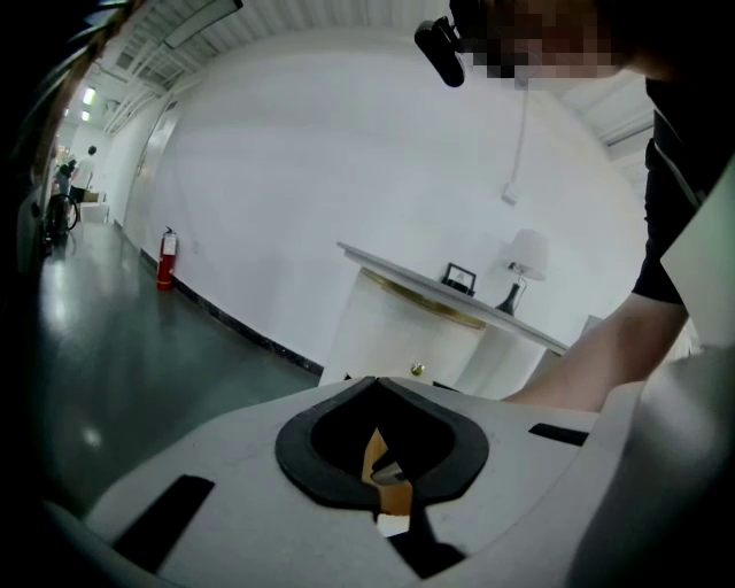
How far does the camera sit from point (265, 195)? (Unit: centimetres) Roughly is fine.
about 80 cm
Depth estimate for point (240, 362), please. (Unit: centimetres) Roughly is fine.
about 76 cm
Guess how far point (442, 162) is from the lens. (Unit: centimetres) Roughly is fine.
about 70 cm
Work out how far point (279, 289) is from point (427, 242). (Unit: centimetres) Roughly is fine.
about 79 cm
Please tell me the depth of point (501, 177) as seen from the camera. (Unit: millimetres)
about 673 mm
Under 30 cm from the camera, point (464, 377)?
no
